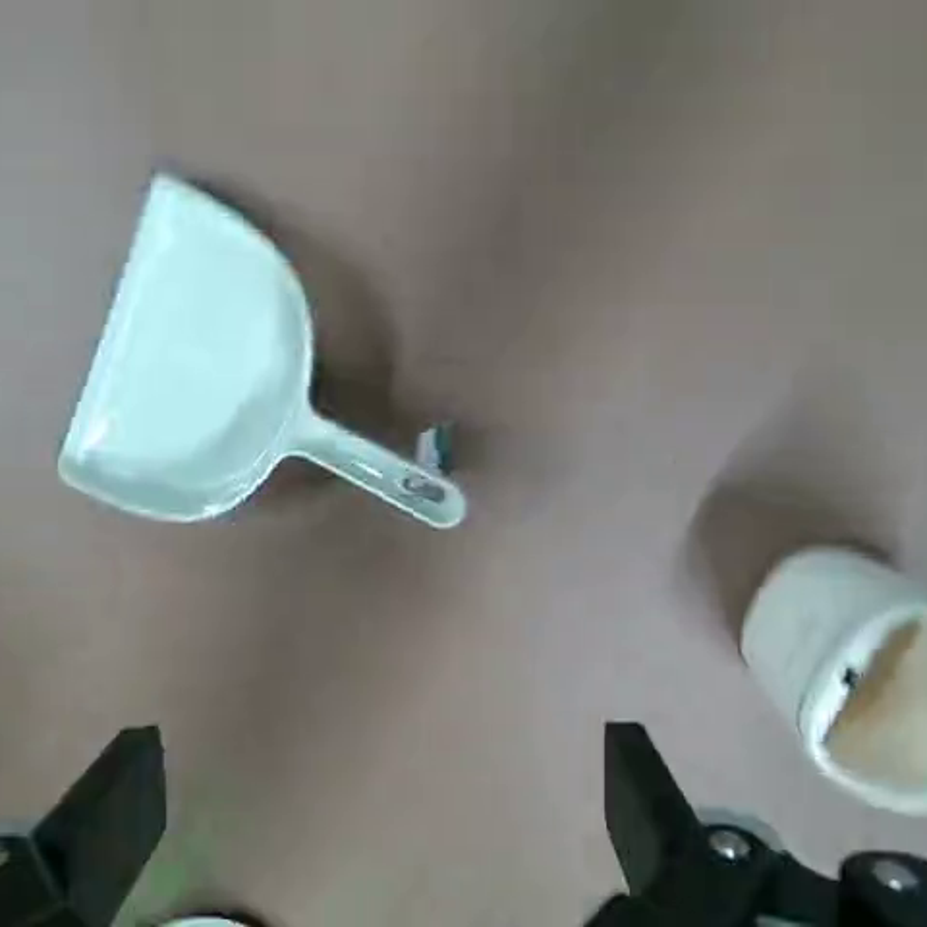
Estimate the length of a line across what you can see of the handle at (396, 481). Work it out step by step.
Actual size ≈ 12.3 cm
Endpoints: (297, 431), (464, 515)
Apparent size = √((464 - 297)² + (515 - 431)²) = 187 px
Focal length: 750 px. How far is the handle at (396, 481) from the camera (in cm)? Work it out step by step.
Depth = focal length × actual size / apparent size = 750 × 12.3 / 187 = 49.3 cm
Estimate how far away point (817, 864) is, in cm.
62.5
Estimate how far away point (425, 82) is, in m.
0.508
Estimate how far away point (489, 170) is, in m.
0.518
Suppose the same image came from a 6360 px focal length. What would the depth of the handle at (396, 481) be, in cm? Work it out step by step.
Depth = focal length × actual size / apparent size = 6360 × 12.3 / 187 = 418.3 cm
